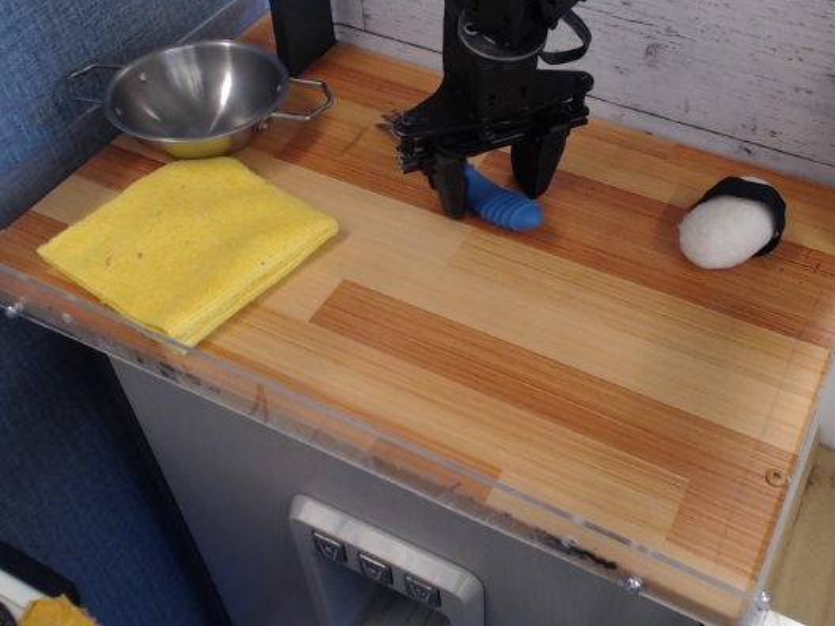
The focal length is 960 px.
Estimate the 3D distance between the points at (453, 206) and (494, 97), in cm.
6.9
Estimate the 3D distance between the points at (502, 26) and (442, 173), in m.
0.082
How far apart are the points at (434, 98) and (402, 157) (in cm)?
3.2
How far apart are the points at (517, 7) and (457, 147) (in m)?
0.088
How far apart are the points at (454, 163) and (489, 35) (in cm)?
6.8
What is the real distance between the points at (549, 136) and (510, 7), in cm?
9.0
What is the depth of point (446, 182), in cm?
46.8
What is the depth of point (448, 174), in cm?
46.4
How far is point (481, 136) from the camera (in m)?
0.471
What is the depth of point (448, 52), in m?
0.460
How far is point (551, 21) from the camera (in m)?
0.410
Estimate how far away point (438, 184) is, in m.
0.467
